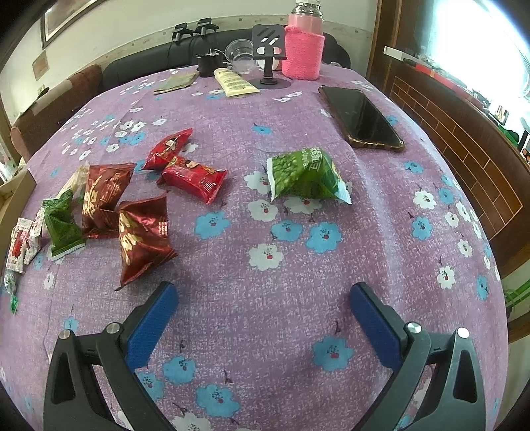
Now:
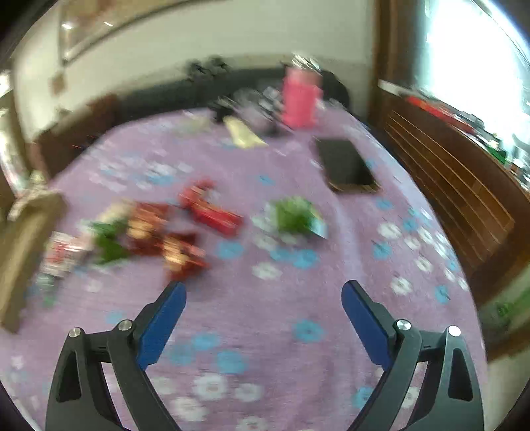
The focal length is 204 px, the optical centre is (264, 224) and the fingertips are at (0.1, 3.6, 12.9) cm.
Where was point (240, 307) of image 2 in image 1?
[228, 318]
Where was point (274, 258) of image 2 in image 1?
[277, 235]
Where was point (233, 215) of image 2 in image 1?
[215, 171]
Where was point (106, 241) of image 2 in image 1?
[50, 221]
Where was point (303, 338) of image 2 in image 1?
[325, 364]
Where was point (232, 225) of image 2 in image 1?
[213, 187]
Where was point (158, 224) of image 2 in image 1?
[112, 193]
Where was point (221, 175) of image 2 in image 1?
[204, 126]
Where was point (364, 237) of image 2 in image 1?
[398, 208]
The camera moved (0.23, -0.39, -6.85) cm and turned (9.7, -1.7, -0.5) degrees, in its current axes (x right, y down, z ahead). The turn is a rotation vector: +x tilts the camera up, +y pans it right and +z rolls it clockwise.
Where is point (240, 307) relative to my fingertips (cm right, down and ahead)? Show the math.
In image 1: (228, 318)
Lens distortion: small
Corrected for the turn = (228, 318) rotated by (-9.7, 1.7, 0.5) degrees = (230, 363)
Shift in y = 363 - 307 = 56 px
Pixels from centre = 363 - 224 = 139 px
Depth = (focal length · move down - pixels from centre · move ahead) / shift = (204 · (-0.39) - 139 · (-6.85)) / 56 = (-79.56 - (-952.15)) / 56 = 872.59 / 56 = 15.6 cm
Right of the camera ≈ -1.9 cm
Down from the camera ≈ 6.8 cm
Offset = (right, down, depth) - fingertips = (-1.9, 6.8, 15.6) - (0.1, 3.6, 12.9) = (-2.0, 3.2, 2.7) cm
Between the fingers? no
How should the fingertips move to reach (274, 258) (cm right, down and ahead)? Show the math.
In image 1: (277, 235)
Lens distortion: small
Corrected for the turn = (277, 235) rotated by (-9.7, 1.7, 0.5) degrees = (283, 271)
Shift in y = 271 - 258 = 13 px
Pixels from centre = 271 - 224 = 47 px
Depth = (focal length · move down - pixels from centre · move ahead) / shift = (204 · (-0.39) - 47 · (-6.85)) / 13 = (-79.56 - (-321.95)) / 13 = 242.39 / 13 = 18.6 cm
Right of the camera = (x - centre x) · depth / focal length = (274 - 264) · 18.6 / 204 = 0.9 cm
Down from the camera = (y - centre y) · depth / focal length = (258 - 224) · 18.6 / 204 = 3.1 cm
Offset = (right, down, depth) - fingertips = (0.9, 3.1, 18.6) - (0.1, 3.6, 12.9) = (0.8, -0.5, 5.7) cm
Between the fingers? no
